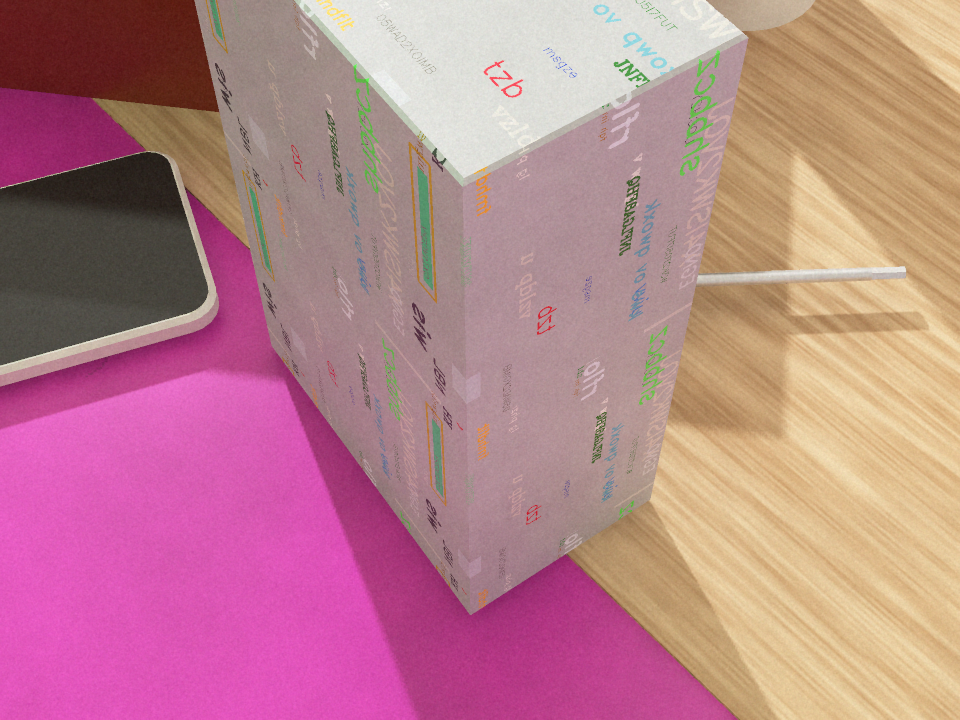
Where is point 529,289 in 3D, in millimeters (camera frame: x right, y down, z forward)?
(9, -13, 245)

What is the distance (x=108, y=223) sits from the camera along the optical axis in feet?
1.329

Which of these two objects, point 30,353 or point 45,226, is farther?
point 45,226

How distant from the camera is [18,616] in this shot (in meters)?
0.346

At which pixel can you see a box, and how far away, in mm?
(481,245), 225 mm

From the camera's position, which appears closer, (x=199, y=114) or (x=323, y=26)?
(x=323, y=26)

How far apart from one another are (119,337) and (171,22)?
0.326ft

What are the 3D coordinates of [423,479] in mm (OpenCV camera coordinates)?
(-13, 28, 317)

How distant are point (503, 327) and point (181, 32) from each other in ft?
0.696

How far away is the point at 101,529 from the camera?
14.15 inches

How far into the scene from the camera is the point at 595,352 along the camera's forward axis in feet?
0.916

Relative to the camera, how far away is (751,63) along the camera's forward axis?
45.4 cm

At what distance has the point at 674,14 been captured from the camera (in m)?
0.230

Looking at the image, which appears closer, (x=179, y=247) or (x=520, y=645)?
(x=520, y=645)

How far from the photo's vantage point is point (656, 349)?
11.65 inches

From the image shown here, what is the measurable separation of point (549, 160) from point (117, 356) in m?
0.208

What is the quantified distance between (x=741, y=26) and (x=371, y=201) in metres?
0.250

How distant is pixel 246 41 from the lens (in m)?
0.268
